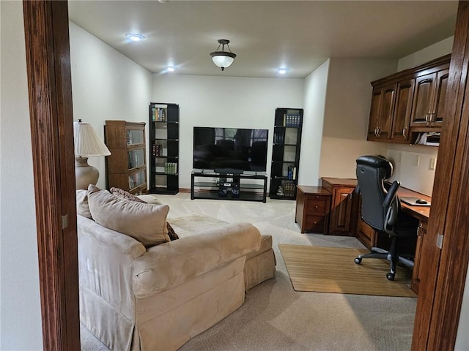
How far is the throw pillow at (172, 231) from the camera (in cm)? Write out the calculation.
Edge pixels: (167, 222), (175, 240)
True size: about 14.3 cm
Apparent size = sqrt((175 - 167)^2 + (240 - 222)^2) = 20 px
Focal length: about 300 px
Depth = focal length * true size / apparent size = 300 * 14.3 / 20 = 214.5 cm
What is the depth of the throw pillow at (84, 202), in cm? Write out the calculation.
Edge pixels: (80, 189), (84, 217)
True size: about 19.7 cm
Apparent size = sqrt((84 - 80)^2 + (217 - 189)^2) = 28 px
Depth = focal length * true size / apparent size = 300 * 19.7 / 28 = 211.1 cm
